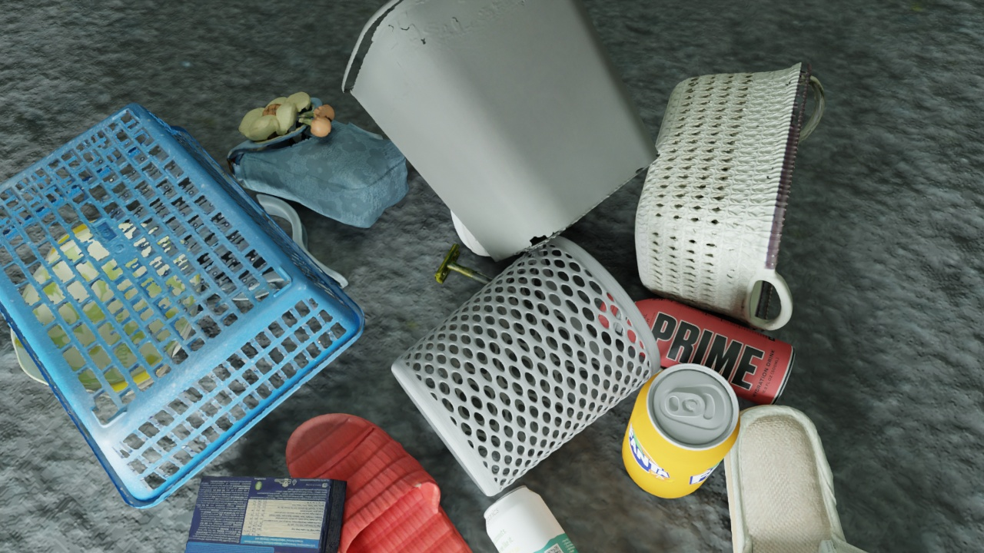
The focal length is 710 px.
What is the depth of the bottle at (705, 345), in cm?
66.5
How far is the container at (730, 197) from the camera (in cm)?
67.9
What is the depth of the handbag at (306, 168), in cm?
76.9
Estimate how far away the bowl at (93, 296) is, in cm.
72.7
